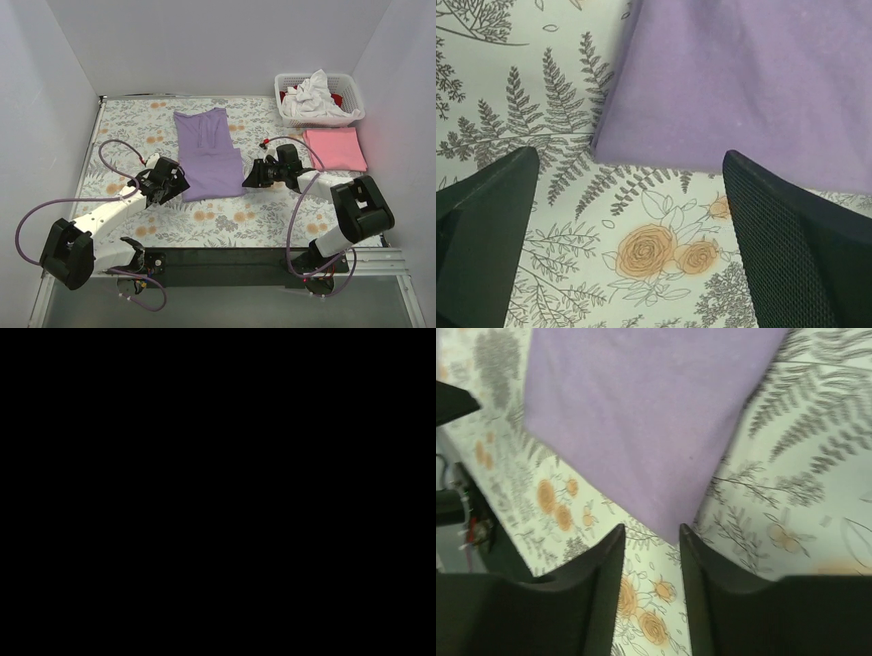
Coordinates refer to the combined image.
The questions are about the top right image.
Which side would I find the shirt at (789, 26) on relative to my fingers, left or right?
Answer: right
How deep is the shirt at (789, 26) relative to the fingertips, in the gripper's pointing direction? (Unit: cm) Digits only.
Answer: 9.8
